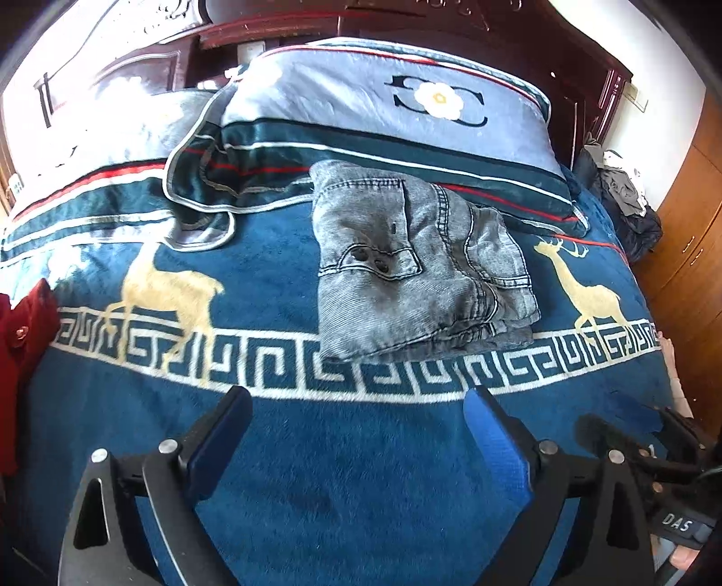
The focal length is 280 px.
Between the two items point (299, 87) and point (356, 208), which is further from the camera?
point (299, 87)

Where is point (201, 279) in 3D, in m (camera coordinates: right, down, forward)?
(-0.170, -0.033, 0.270)

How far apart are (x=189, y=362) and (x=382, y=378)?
173 mm

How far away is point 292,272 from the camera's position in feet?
0.940

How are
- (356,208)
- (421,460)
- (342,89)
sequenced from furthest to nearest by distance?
(342,89) → (356,208) → (421,460)

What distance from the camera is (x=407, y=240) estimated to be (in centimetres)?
25.6

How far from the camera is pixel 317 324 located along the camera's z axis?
25.4 centimetres

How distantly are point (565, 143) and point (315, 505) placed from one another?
898 mm

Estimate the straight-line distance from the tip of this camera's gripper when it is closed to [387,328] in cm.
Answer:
6.4

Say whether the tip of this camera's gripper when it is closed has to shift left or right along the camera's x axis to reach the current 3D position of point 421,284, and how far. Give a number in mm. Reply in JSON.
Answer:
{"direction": "right", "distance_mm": 51}

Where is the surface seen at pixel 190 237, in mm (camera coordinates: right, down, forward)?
(-203, -89, 289)

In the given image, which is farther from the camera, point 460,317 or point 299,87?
point 299,87

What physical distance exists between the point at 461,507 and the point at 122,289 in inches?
16.30

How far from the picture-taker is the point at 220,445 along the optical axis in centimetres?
7.8

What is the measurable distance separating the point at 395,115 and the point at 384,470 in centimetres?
46.1

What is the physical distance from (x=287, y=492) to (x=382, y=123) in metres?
0.469

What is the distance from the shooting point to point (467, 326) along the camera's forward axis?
217 millimetres

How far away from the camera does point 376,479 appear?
0.178 m

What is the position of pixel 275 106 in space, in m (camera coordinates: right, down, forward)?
(-0.120, -0.301, 0.318)

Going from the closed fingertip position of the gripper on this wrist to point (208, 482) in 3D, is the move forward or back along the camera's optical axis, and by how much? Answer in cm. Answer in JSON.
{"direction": "back", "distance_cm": 6.6}

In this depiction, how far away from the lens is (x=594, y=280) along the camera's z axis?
1.070ft

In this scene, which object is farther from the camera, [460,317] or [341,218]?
[341,218]

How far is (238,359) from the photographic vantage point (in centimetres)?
22.3

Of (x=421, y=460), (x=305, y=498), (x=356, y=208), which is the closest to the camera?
(x=305, y=498)

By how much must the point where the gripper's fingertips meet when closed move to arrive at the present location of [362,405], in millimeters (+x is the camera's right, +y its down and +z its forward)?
(5, 42, 81)

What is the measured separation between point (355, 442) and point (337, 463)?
21 mm

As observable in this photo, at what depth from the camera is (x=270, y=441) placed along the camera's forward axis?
0.187m
